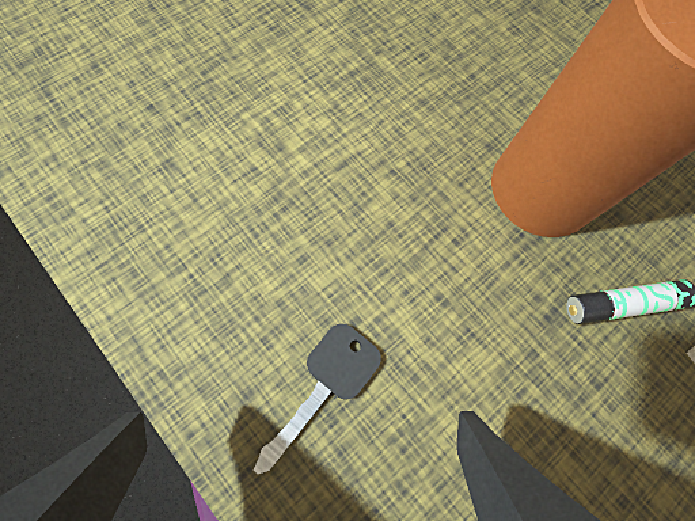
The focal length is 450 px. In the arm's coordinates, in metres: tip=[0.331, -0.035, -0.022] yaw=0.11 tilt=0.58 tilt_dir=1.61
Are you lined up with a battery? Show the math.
Battery: at (631, 301)
Going straight down, the gripper lands at: (306, 425)
Gap right in the picture ≈ 0.113 m
Gap up in the picture ≈ 0.040 m
Picture right, in the arm's axes = (cos(yaw), sin(yaw)) = (cos(0.11), sin(0.11)) = (0.994, 0.110)
Picture up, in the arm's axes = (-sin(yaw), cos(yaw)) = (-0.110, 0.994)
Move = gap right × picture right + gap up × picture up = 0.113 × (0.994, 0.110) + 0.040 × (-0.110, 0.994) = (0.108, 0.052) m
New position = tip + move = (0.331, -0.035) + (0.108, 0.052) = (0.439, 0.017) m
Distance to move = √(0.108² + 0.052²) = 0.120 m
Lined up (within 0.02 m)? 0.120 ≥ 0.02, so no
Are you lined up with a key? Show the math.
Key: at (330, 376)
Going straight down, the gripper lands at: (306, 425)
Gap right in the picture ≈ 0.009 m
Gap up in the picture ≈ 0.015 m
Picture right, in the arm's axes = (cos(yaw), sin(yaw)) = (cos(0.11), sin(0.11)) = (0.994, 0.110)
Picture up, in the arm's axes = (-sin(yaw), cos(yaw)) = (-0.110, 0.994)
Move = gap right × picture right + gap up × picture up = 0.009 × (0.994, 0.110) + 0.015 × (-0.110, 0.994) = (0.007, 0.016) m
New position = tip + move = (0.331, -0.035) + (0.007, 0.016) = (0.338, -0.019) m
Distance to move = √(0.007² + 0.016²) = 0.017 m
Lined up (within 0.02 m)? 0.017 < 0.02, so yes
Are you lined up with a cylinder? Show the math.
Cylinder: at (604, 120)
Going straight down, the gripper lands at: (306, 425)
Gap right in the picture ≈ 0.077 m
Gap up in the picture ≈ 0.075 m
Picture right, in the arm's axes = (cos(yaw), sin(yaw)) = (cos(0.11), sin(0.11)) = (0.994, 0.110)
Picture up, in the arm's axes = (-sin(yaw), cos(yaw)) = (-0.110, 0.994)
Move = gap right × picture right + gap up × picture up = 0.077 × (0.994, 0.110) + 0.075 × (-0.110, 0.994) = (0.068, 0.083) m
New position = tip + move = (0.331, -0.035) + (0.068, 0.083) = (0.399, 0.048) m
Distance to move = √(0.068² + 0.083²) = 0.107 m
Lined up (within 0.02 m)? 0.107 ≥ 0.02, so no
